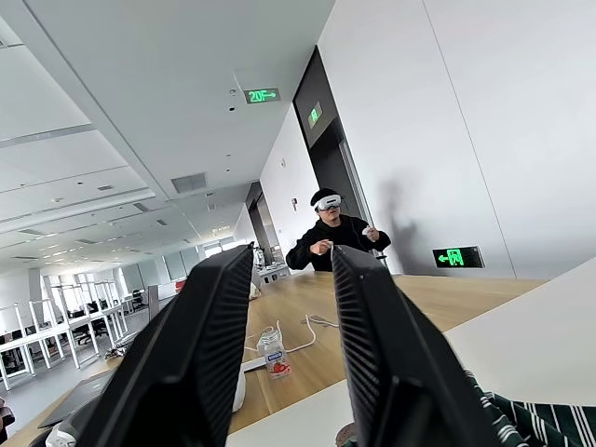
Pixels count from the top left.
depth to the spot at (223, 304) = 2.7 in.
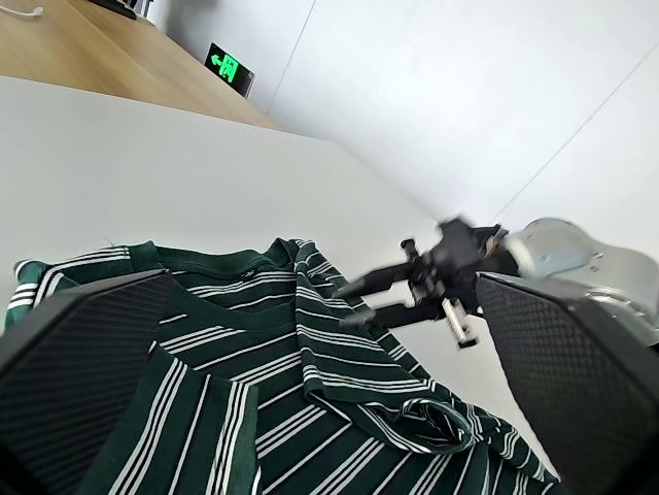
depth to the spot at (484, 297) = 3.5 in.
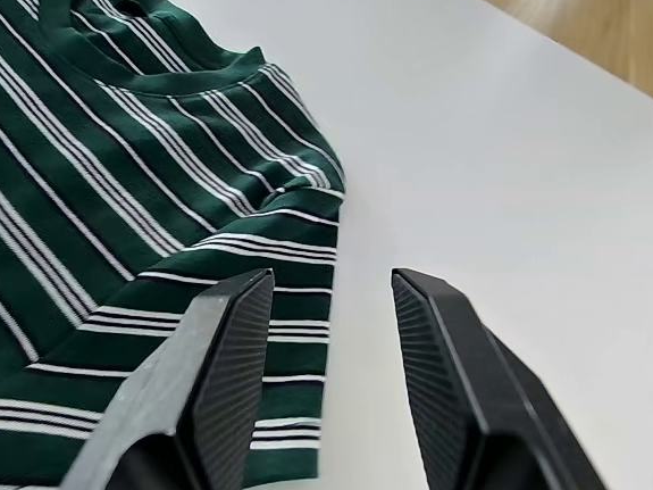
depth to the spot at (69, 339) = 4.9 in.
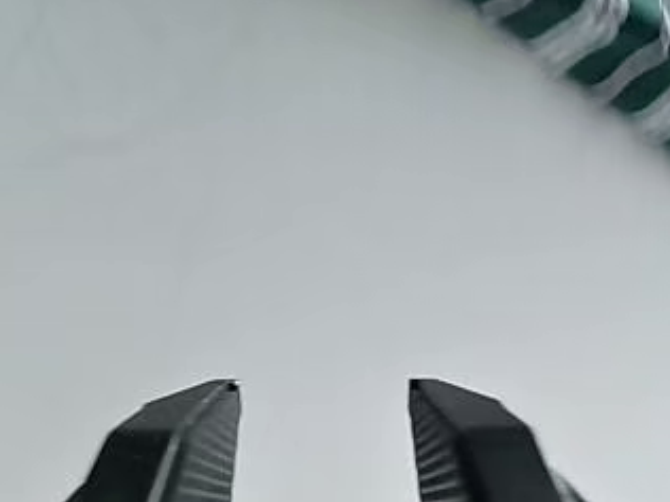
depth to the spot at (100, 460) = 2.7 in.
